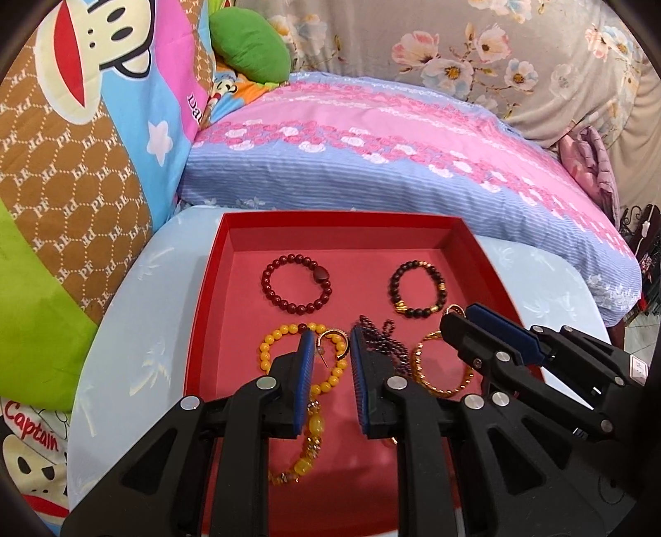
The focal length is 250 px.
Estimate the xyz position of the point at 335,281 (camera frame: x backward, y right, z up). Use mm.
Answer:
(-231, 5, -12)

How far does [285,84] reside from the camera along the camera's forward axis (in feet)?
2.105

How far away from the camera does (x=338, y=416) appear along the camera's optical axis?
6.10 inches

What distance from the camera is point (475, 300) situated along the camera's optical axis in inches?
8.55

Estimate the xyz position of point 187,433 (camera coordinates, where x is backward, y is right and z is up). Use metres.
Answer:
(-0.051, -0.040, -0.046)

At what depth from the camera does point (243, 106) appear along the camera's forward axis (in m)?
0.466

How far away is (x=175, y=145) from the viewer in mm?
272

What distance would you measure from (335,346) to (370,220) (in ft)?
0.390

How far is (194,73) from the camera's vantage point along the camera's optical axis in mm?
302

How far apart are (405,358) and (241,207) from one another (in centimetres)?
30.3

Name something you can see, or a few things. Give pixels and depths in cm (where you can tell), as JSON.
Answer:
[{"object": "tray", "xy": [207, 322], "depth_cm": 15.9}, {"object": "bracelets", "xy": [296, 289]}, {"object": "grey floral cloth", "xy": [496, 62]}, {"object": "quilt", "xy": [413, 165], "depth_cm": 33.6}]

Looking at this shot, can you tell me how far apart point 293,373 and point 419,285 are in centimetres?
18.2

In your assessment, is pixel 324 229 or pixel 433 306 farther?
pixel 324 229

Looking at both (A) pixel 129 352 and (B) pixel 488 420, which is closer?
(B) pixel 488 420

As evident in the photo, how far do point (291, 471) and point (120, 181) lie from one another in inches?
11.59

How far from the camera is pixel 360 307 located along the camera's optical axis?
216mm

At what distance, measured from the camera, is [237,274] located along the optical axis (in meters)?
0.226

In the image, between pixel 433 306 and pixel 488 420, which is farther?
pixel 433 306
